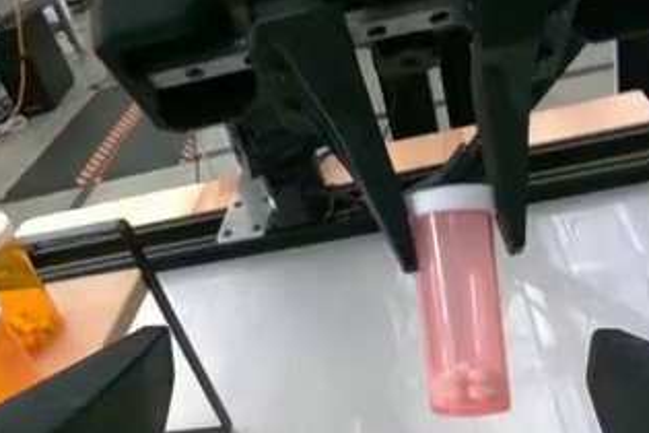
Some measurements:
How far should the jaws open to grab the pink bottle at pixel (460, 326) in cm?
2.2 cm

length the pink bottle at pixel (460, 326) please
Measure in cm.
6.2 cm

